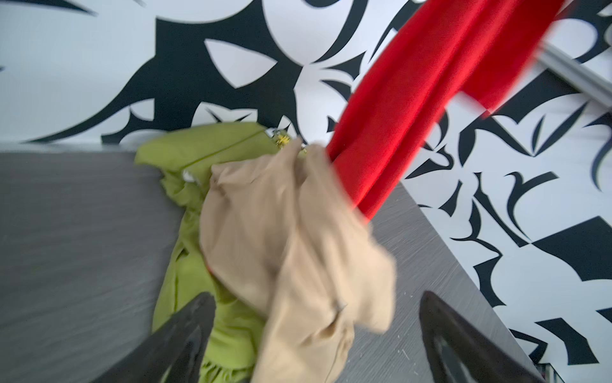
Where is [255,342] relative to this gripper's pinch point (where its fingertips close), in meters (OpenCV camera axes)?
(-0.060, 0.107, 0.134)

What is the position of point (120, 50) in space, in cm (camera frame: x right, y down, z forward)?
(-24.8, -16.1, 27.4)

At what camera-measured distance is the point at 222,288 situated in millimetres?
246

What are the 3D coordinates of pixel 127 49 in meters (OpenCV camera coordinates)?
(-0.241, -0.164, 0.278)

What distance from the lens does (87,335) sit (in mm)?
205

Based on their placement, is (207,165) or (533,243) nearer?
(207,165)

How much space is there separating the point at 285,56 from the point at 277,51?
0.061 ft

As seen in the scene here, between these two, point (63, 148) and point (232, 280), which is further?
point (63, 148)

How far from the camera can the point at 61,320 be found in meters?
0.202

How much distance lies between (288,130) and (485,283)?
72.5cm

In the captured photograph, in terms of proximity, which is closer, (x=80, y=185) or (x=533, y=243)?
(x=80, y=185)

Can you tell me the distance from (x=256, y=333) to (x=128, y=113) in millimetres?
354

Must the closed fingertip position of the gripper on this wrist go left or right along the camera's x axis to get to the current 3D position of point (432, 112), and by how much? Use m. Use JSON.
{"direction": "right", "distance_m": 0.081}

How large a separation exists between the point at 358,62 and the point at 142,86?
412mm

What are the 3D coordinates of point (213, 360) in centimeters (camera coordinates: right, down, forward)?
(-9.8, 16.3, 21.1)

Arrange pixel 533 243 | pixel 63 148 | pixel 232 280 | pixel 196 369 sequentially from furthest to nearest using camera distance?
pixel 533 243, pixel 63 148, pixel 232 280, pixel 196 369

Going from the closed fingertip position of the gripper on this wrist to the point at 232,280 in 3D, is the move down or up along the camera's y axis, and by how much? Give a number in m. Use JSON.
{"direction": "down", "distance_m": 0.043}

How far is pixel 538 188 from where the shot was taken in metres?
0.550

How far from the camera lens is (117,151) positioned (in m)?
0.325

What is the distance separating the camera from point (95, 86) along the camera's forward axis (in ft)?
0.944

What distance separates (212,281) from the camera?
0.789 feet

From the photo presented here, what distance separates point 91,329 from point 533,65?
94.0 cm

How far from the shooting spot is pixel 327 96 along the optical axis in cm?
51.6

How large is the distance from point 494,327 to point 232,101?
2.601 ft

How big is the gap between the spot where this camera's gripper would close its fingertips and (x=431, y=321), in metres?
0.049

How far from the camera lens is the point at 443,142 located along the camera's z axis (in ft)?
2.309

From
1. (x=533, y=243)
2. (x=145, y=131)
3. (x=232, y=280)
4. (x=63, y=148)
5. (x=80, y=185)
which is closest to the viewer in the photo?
(x=232, y=280)
